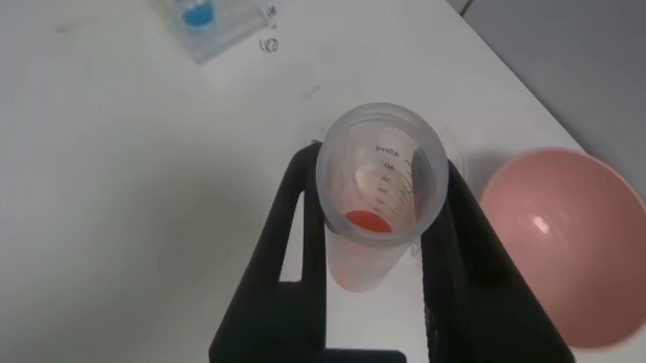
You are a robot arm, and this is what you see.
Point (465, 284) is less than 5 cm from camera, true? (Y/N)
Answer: N.
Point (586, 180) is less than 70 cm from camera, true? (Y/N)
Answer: Y.
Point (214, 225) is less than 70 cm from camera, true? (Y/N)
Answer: Y.
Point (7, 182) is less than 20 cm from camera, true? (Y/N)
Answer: N.
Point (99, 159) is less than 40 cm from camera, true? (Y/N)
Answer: Y.
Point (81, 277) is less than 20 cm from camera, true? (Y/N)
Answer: N.
